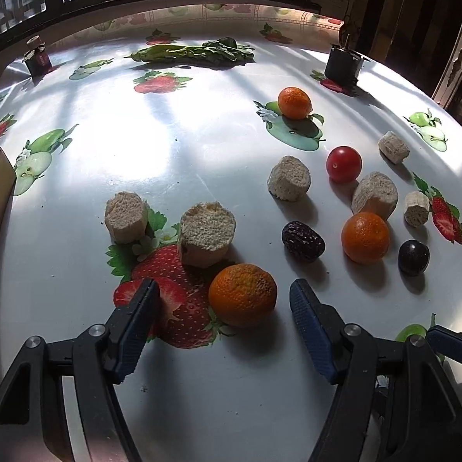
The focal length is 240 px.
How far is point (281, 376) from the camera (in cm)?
9.9
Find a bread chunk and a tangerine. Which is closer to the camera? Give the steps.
Bread chunk: pixel (208, 234), depth ≈ 11.8 cm
Tangerine: pixel (243, 294), depth ≈ 9.8 cm
Comparison: 9.8 < 11.8
Answer: tangerine
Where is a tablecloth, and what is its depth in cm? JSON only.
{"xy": [188, 144], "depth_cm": 18.7}
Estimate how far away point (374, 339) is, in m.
0.064
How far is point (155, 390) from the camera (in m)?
0.091
